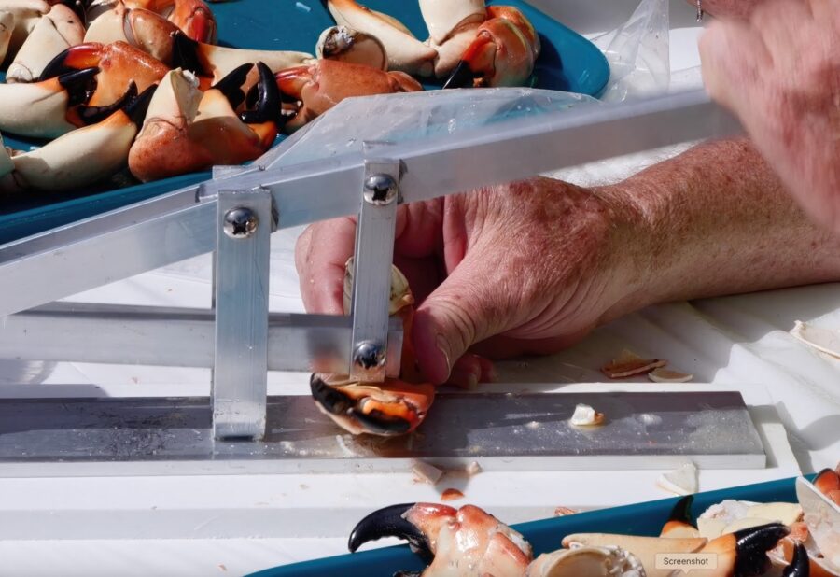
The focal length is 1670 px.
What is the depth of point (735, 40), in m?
0.482
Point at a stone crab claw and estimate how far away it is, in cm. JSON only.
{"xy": [450, 539], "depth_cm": 54.0}
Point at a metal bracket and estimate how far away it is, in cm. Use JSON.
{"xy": [241, 314], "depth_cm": 59.5}
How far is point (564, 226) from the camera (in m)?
0.685
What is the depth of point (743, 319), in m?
0.747
